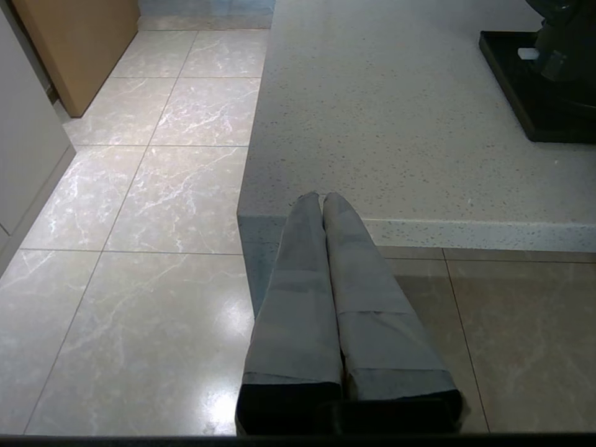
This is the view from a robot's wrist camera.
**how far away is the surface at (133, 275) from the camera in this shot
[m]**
1.326 m.

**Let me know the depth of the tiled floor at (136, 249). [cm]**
140.0 cm.

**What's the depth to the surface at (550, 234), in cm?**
38.2 cm.

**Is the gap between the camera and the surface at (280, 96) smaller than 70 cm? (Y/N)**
Y.

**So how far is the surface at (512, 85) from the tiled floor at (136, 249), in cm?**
125.4 cm.

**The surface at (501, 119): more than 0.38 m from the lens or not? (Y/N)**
Y.

